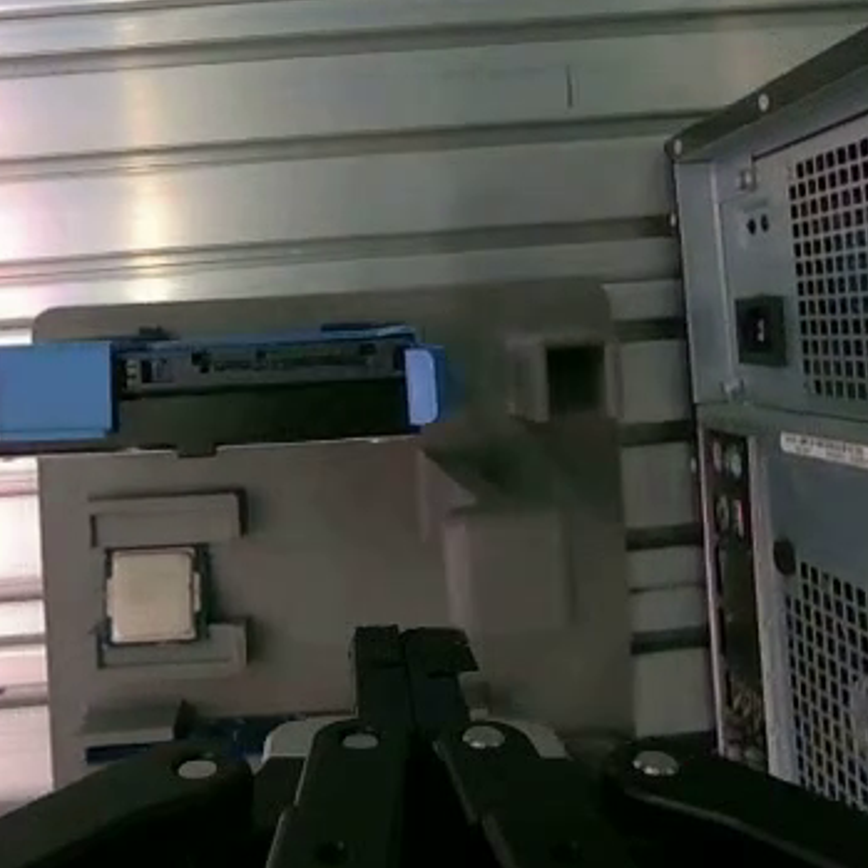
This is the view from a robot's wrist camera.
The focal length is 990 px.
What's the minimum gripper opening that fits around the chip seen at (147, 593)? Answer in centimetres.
3.5 centimetres.

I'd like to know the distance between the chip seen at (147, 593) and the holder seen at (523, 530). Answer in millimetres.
141 millimetres.

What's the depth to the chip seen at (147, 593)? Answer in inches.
14.0 inches.

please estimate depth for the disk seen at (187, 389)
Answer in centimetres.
22.2 centimetres.

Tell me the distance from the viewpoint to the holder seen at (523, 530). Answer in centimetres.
37.1 centimetres.

